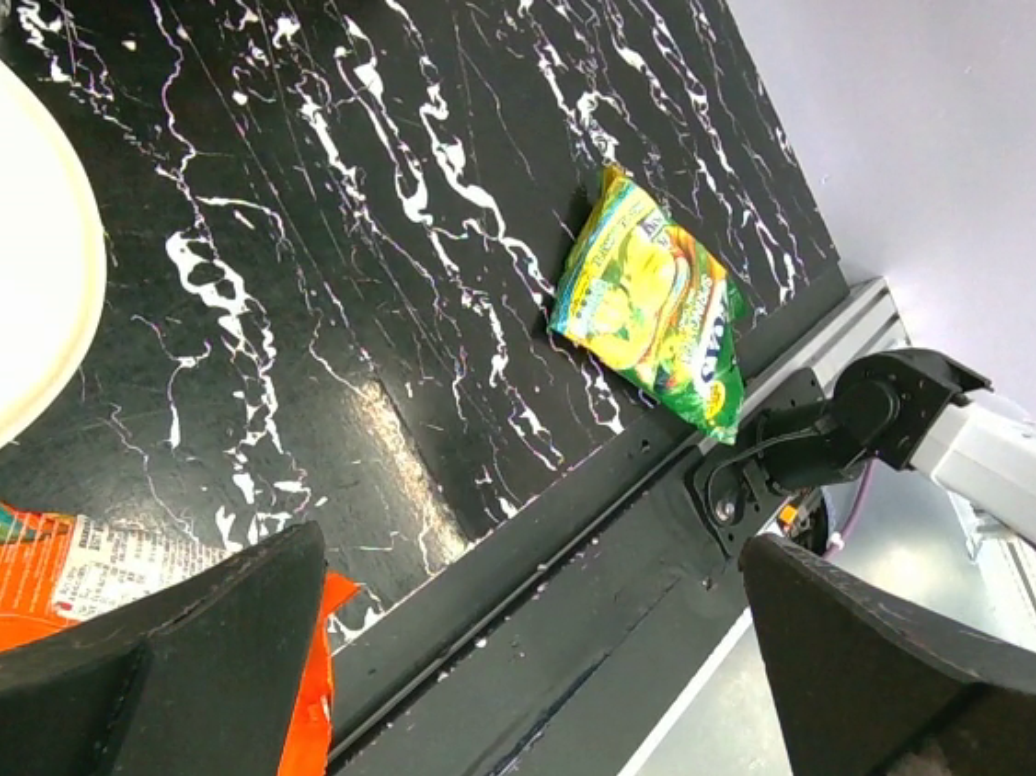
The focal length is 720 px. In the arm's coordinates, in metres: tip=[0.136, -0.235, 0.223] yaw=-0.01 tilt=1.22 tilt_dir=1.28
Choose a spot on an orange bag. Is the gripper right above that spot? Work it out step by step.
Orange bag: at (35, 570)
Spot straight below the gripper: (242, 586)
Error right in the picture ~ -0.077 m
Error up in the picture ~ -0.001 m
Picture right, in the arm's axes = (cos(yaw), sin(yaw)) = (cos(-0.01), sin(-0.01)) = (1.000, -0.010)
Picture up, in the arm's axes = (-sin(yaw), cos(yaw)) = (0.010, 1.000)
Move = error right * picture right + error up * picture up = -0.077 * (1.000, -0.010) + (-0.001) * (0.010, 1.000) = (-0.077, 0.000) m
New position = tip + move = (0.136, -0.235) + (-0.077, 0.000) = (0.059, -0.235) m
Length of the move = sqrt((-0.077)**2 + 0.000**2) = 0.077 m
Lined up (within 0.02 m)? 0.077 >= 0.02, so no
